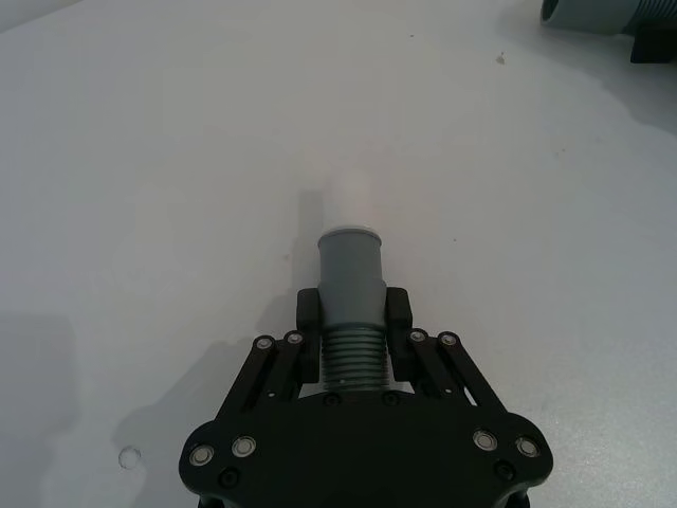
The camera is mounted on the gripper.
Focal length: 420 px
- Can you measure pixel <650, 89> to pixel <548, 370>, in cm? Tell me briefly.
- Straight-line distance, pixel <650, 89> to pixel <548, 370>: 20.2 centimetres.
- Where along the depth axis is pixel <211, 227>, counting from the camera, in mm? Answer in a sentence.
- The range from the camera to pixel <211, 227> is 178 millimetres.
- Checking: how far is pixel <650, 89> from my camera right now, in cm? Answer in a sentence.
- Pixel <650, 89> lies at roughly 25.7 centimetres from the camera.
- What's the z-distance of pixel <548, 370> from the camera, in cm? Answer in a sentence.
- In camera coordinates, pixel <548, 370> has a depth of 17.5 centimetres.
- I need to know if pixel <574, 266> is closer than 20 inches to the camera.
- yes
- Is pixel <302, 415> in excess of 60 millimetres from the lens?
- yes
